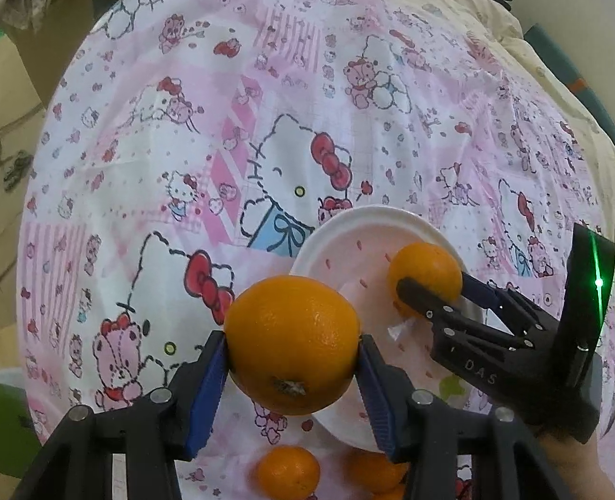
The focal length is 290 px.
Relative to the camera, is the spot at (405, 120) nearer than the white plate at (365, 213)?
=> no
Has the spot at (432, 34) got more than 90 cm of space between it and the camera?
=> no
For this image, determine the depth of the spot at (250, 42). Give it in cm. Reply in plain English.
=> Along the camera's viewing axis, the spot at (250, 42) is 25.3 cm out.
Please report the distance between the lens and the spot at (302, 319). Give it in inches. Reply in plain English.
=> The distance between the lens and the spot at (302, 319) is 4.1 in.
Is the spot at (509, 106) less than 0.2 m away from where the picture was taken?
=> no
